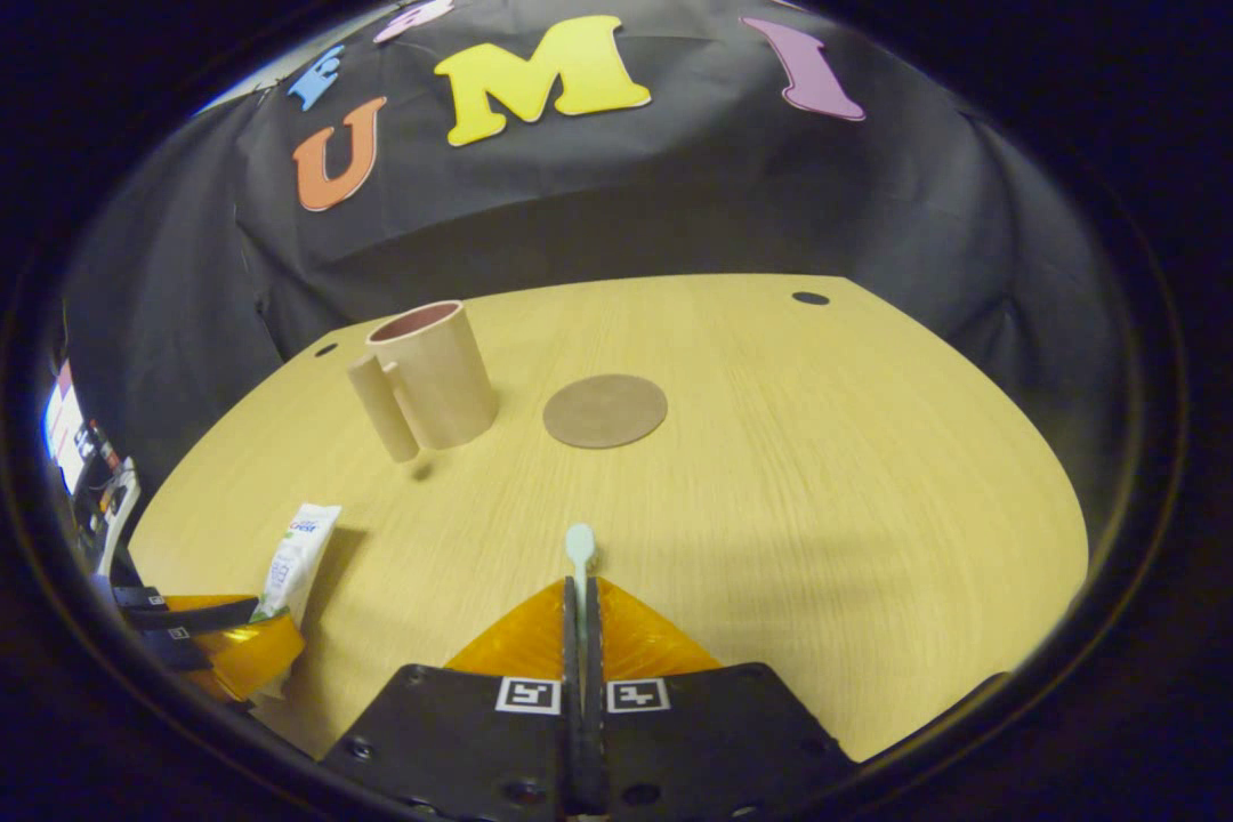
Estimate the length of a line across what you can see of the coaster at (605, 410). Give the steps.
Physical span ~ 9.0 cm
Edges: (544, 412), (667, 412)
Span in the image = 667 - 544 = 123 px
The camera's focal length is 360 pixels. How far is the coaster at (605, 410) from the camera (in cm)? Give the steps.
Distance from the camera = focal length * physical span / span in the image = 360 * 9.0 / 123 = 26.3 cm
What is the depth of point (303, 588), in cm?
13.0
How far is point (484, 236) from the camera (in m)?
0.527
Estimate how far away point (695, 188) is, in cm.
41.4
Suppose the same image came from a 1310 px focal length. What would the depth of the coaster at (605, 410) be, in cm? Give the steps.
Distance from the camera = focal length * physical span / span in the image = 1310 * 9.0 / 123 = 95.9 cm
